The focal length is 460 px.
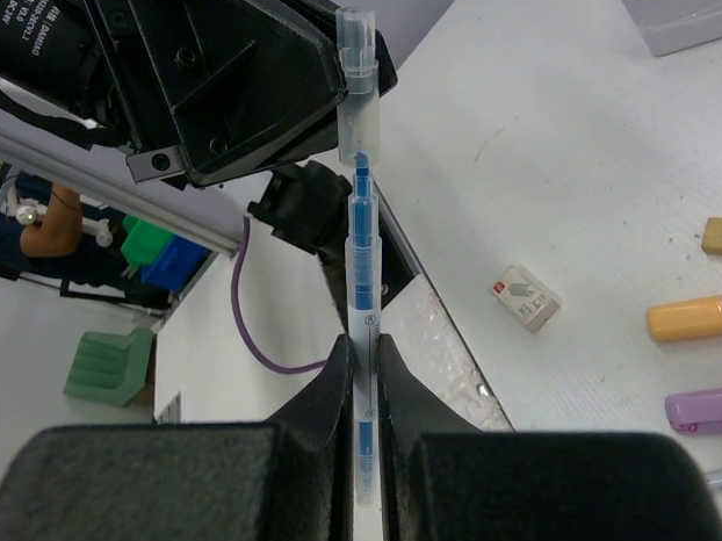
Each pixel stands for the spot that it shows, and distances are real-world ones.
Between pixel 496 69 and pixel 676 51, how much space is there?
191 mm

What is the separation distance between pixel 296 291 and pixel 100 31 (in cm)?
50.7

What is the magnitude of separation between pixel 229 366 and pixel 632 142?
23.86 inches

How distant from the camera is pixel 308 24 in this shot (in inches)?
4.02

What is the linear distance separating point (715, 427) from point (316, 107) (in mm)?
292

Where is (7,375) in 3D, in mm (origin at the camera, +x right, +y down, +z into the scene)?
(-1736, 516, 2252)

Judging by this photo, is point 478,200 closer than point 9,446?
Yes

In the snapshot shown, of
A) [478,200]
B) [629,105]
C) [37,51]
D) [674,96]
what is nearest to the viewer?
[37,51]

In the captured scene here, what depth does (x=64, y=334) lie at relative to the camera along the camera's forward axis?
2516 mm

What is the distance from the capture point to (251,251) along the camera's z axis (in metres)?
0.802

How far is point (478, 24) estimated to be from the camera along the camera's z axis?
1.868ft

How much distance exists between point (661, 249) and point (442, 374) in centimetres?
20.1

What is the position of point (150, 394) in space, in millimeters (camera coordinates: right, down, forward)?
(-1139, 669, 2471)

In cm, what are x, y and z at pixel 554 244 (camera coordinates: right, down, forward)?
(16.4, -2.2, 38.2)

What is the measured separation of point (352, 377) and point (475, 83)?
1.685 feet

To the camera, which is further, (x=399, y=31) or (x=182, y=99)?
(x=399, y=31)

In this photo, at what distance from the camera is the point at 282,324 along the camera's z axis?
643 millimetres

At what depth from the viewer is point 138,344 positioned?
251.3 centimetres

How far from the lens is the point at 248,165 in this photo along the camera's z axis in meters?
0.146

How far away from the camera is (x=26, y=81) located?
0.662ft

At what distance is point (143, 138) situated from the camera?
161 millimetres

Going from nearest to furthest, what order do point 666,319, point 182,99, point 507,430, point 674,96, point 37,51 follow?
point 507,430 < point 182,99 < point 37,51 < point 666,319 < point 674,96

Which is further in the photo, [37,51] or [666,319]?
[666,319]
